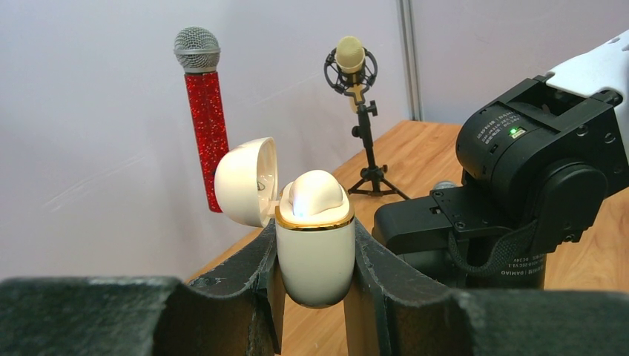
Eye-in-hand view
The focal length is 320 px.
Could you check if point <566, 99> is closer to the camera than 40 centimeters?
Yes
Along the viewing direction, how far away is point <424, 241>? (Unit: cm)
20.6
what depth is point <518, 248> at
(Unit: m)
0.198
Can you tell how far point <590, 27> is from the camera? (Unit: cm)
63.0
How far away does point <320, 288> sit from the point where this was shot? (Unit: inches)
3.3
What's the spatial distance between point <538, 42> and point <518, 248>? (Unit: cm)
70.6
